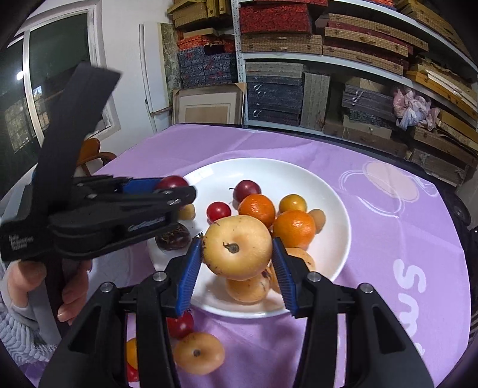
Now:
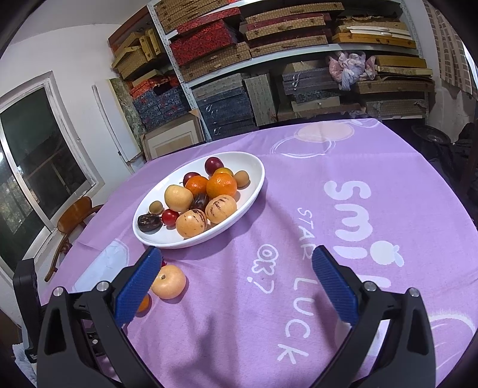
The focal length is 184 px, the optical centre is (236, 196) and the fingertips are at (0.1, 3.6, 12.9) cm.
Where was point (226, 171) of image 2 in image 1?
[304, 207]
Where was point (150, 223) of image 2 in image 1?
[175, 243]
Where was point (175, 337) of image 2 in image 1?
out of view
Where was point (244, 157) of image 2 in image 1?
[321, 188]
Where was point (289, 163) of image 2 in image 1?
[366, 216]
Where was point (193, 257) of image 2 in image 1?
[236, 320]
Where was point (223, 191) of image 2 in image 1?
[300, 242]
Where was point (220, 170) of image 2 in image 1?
[297, 205]
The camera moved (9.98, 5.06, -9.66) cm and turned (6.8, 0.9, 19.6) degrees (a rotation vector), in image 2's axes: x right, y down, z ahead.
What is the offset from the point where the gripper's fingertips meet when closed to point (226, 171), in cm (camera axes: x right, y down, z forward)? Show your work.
Same point in image 1: (304, 207)
Lens distortion: small
With the camera's turn undone = (304, 207) rotated by (-6.8, -0.9, -19.6) degrees = (305, 205)
Shift in x = 305 - 226 = 79 px
Pixels from centre = 305 - 236 = 69 px
Depth = (focal length · move right - pixels from centre · move ahead) / shift = (184 · 9.98 - 69 · (-9.66)) / 79 = (1836.32 - (-666.54)) / 79 = 2502.86 / 79 = 31.7 cm
Right of the camera = (x - centre x) · depth / focal length = (226 - 236) · 31.7 / 184 = -1.7 cm
Down from the camera = (y - centre y) · depth / focal length = (171 - 196) · 31.7 / 184 = -4.3 cm
From the fingertips = (right, down, depth) - fingertips = (-1.7, -4.3, 31.7) - (0.1, 3.6, 12.9) = (-1.8, -7.9, 18.8) cm
Would the fingertips close on that exact spot? no
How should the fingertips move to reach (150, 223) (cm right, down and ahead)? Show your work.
Same point in image 1: (175, 243)
Lens distortion: small
With the camera's turn undone = (175, 243) rotated by (-6.8, -0.9, -19.6) degrees = (193, 286)
Shift in y = 286 - 223 = 63 px
Pixels from centre = 286 - 196 = 90 px
Depth = (focal length · move down - pixels from centre · move ahead) / shift = (184 · 5.06 - 90 · (-9.66)) / 63 = (931.04 - (-869.4)) / 63 = 1800.44 / 63 = 28.6 cm
Right of the camera ≈ -14.6 cm
Down from the camera ≈ 4.7 cm
From the fingertips = (right, down, depth) - fingertips = (-14.6, 4.7, 28.6) - (0.1, 3.6, 12.9) = (-14.7, 1.1, 15.7) cm
Would the fingertips close on that exact spot? no
